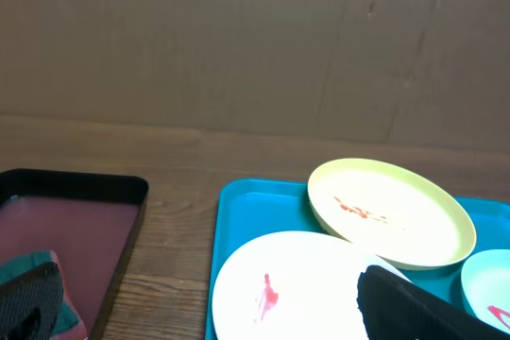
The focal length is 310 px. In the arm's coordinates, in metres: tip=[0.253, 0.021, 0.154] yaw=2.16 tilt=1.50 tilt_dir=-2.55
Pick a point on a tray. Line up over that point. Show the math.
Tray: pixel (263, 204)
Going straight down, the gripper lands: below the image
Error right in the image ≈ 0.081 m
Error up in the image ≈ 0.268 m
Image right, in the arm's axes = (cos(yaw), sin(yaw)) = (cos(2.16), sin(2.16)) = (-0.556, 0.831)
Image up, in the arm's axes = (-sin(yaw), cos(yaw)) = (-0.831, -0.556)
Move = error right × image right + error up × image up = 0.081 × (-0.556, 0.831) + 0.268 × (-0.831, -0.556) = (-0.268, -0.082) m
New position = tip + move = (0.253, 0.021) + (-0.268, -0.082) = (-0.015, -0.061) m
Length of the move = √((-0.268)² + (-0.082)²) = 0.280 m
Lined up to begin with (within 0.02 m)? 0.280 ≥ 0.02, so no
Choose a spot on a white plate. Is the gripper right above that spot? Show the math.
White plate: pixel (303, 265)
Going straight down, the gripper lands: below the image
Error right in the image ≈ 0.107 m
Error up in the image ≈ 0.162 m
Image right, in the arm's axes = (cos(yaw), sin(yaw)) = (cos(2.16), sin(2.16)) = (-0.556, 0.831)
Image up, in the arm's axes = (-sin(yaw), cos(yaw)) = (-0.831, -0.556)
Move = error right × image right + error up × image up = 0.107 × (-0.556, 0.831) + 0.162 × (-0.831, -0.556) = (-0.194, -0.001) m
New position = tip + move = (0.253, 0.021) + (-0.194, -0.001) = (0.059, 0.020) m
Length of the move = √((-0.194)² + (-0.001)²) = 0.194 m
Lined up (within 0.02 m)? 0.194 ≥ 0.02, so no
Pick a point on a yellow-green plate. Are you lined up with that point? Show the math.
Yellow-green plate: pixel (382, 208)
Going straight down, the gripper lands: below the image
Error right in the image ≈ 0.234 m
Error up in the image ≈ 0.258 m
Image right, in the arm's axes = (cos(yaw), sin(yaw)) = (cos(2.16), sin(2.16)) = (-0.556, 0.831)
Image up, in the arm's axes = (-sin(yaw), cos(yaw)) = (-0.831, -0.556)
Move = error right × image right + error up × image up = 0.234 × (-0.556, 0.831) + 0.258 × (-0.831, -0.556) = (-0.345, 0.051) m
New position = tip + move = (0.253, 0.021) + (-0.345, 0.051) = (-0.092, 0.072) m
Length of the move = √((-0.345)² + 0.051²) = 0.349 m
Lined up (within 0.02 m)? 0.349 ≥ 0.02, so no
